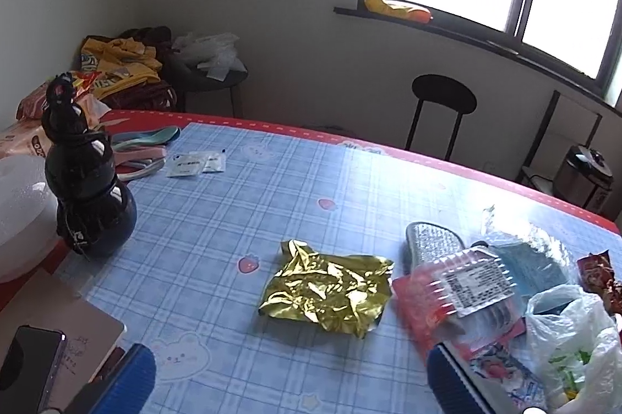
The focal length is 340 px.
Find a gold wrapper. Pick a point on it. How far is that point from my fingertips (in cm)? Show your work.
Where the fingertips would meet: pixel (291, 342), depth ~ 13.1 cm
Gold wrapper: pixel (342, 293), depth ~ 36.1 cm
Forward = object depth - fingertip depth = 36.1 - 13.1 = 23.0 cm
Right of the fingertips ~ 5.4 cm
Down from the fingertips ~ 0.8 cm
Total distance = sqrt(forward**2 + right**2 + down**2) = sqrt(23.0**2 + 5.4**2 + 0.8**2) = 23.6 cm
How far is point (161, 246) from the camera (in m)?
0.42
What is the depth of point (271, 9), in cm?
102.5
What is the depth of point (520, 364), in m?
0.30
